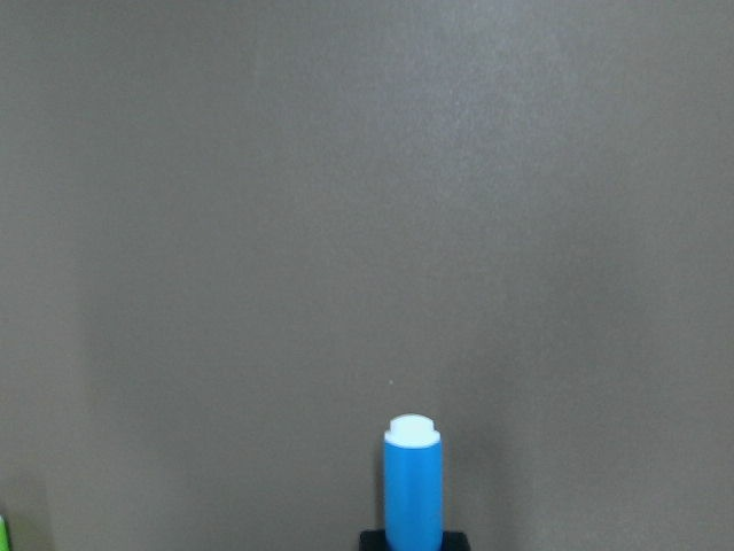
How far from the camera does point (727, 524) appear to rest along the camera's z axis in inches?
6.29

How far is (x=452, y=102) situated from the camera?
0.570 ft

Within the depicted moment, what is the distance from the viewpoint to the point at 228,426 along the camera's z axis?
0.170m

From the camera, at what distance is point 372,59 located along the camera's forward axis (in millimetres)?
176

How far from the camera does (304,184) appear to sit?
0.572ft

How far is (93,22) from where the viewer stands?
7.19 inches

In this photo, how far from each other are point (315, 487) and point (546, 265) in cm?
10.1

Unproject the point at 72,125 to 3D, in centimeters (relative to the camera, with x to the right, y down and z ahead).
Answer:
(-10.1, -5.0, 18.0)

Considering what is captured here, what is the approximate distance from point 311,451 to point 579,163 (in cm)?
12.6

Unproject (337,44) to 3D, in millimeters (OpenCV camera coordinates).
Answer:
(-10, -77, 177)

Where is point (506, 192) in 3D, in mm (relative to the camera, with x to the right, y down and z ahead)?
(45, -26, 171)

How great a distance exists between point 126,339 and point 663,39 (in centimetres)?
20.0

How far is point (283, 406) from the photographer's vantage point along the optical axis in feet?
0.555

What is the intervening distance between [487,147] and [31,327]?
0.162 m

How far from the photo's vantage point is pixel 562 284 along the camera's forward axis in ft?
0.550

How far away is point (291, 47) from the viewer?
0.178 m

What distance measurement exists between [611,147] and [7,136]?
0.203 metres

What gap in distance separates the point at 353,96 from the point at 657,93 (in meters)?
0.098
